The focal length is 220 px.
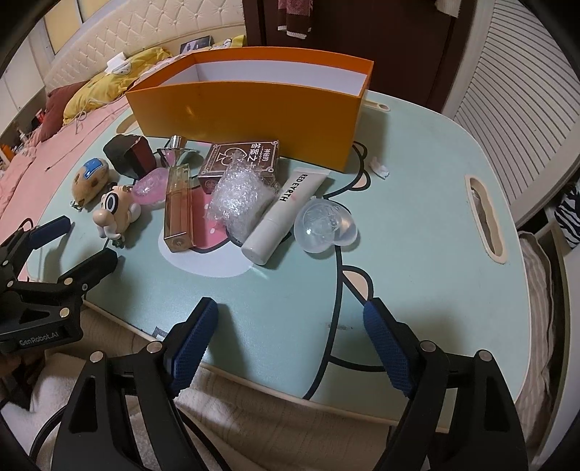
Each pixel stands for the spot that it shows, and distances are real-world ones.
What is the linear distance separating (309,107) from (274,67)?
14.7cm

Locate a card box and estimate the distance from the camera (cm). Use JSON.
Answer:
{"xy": [239, 159], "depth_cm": 13.2}

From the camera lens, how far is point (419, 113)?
0.236m

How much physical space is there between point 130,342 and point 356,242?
0.165 metres

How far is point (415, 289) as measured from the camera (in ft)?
0.405

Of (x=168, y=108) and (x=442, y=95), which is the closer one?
(x=168, y=108)

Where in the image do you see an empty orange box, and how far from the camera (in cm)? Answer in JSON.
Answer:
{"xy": [246, 109], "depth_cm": 14.1}

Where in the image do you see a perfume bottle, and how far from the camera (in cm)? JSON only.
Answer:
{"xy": [177, 206], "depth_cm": 13.5}

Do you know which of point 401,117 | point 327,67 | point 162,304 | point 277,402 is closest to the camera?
point 277,402

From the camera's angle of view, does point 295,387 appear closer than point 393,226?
Yes

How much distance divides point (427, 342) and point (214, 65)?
348 millimetres

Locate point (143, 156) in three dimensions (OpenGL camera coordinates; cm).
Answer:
(-12.7, 7.5, -15.4)

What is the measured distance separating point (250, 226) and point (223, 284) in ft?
0.125

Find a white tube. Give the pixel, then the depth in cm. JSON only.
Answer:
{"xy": [286, 213], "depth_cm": 13.2}

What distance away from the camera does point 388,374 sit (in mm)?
74

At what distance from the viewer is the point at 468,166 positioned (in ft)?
0.610

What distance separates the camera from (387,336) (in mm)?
81

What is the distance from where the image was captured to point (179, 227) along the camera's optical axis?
12.7cm

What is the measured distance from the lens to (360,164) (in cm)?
17.5

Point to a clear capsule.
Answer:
[322,226]

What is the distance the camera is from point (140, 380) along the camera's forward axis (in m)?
0.050

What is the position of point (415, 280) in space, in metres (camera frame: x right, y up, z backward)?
(0.082, -0.025, -0.127)

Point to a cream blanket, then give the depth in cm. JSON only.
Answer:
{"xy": [275, 427], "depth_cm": 9.1}
